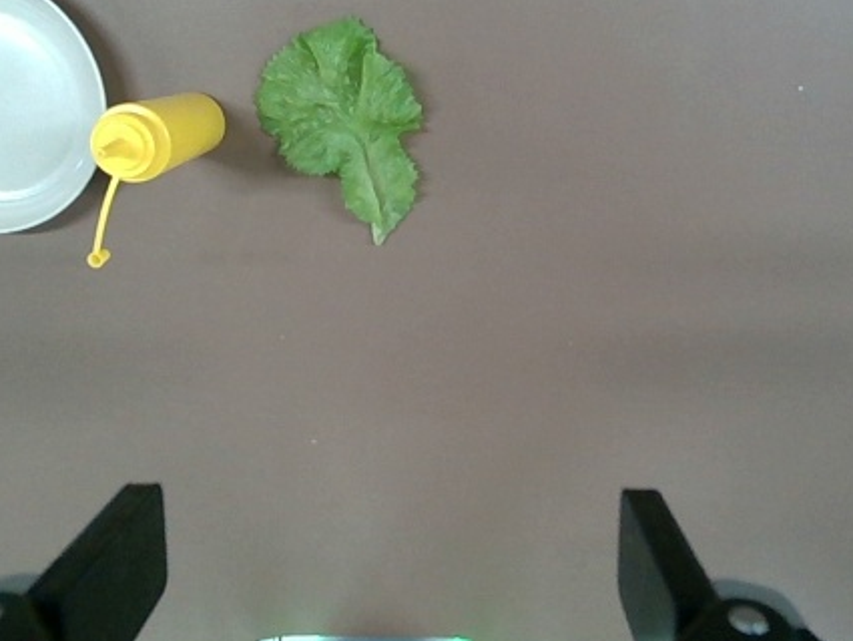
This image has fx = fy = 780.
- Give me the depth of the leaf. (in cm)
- 58.3cm
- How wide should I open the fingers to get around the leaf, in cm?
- 13.9cm
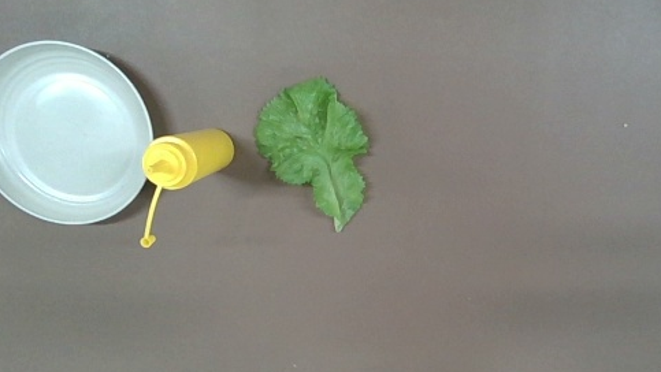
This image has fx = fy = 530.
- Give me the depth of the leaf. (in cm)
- 58.4cm
